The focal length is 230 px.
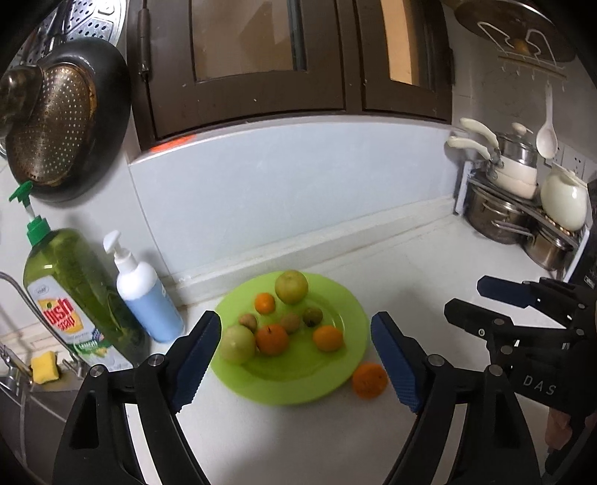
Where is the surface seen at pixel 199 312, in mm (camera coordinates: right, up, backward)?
(-159, -97, -347)

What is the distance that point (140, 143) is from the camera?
0.262 meters

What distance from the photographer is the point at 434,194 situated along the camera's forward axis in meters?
0.501

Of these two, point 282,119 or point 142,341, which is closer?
point 142,341

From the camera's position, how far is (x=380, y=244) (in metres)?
0.458

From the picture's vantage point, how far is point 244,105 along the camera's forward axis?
0.303 m

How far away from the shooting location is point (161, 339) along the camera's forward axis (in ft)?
0.883

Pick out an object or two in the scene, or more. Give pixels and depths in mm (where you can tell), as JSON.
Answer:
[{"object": "white-and-blue pump bottle", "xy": [146, 295], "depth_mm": 230}, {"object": "green dish-soap bottle", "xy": [75, 295]}, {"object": "lime-green plate", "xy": [347, 310], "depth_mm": 311}]

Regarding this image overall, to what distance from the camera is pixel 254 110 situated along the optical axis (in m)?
0.313

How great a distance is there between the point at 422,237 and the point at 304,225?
290 mm

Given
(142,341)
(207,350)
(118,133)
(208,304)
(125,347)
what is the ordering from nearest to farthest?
(207,350)
(118,133)
(125,347)
(142,341)
(208,304)

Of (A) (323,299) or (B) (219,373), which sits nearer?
(B) (219,373)

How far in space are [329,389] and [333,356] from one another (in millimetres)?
48

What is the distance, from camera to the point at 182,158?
25.3 centimetres

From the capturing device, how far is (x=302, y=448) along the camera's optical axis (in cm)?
17.6

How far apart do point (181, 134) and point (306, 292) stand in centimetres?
31.0

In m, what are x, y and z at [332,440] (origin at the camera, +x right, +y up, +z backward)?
(0.039, -0.199, -0.181)

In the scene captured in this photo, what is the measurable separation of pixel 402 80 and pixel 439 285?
1.483 ft
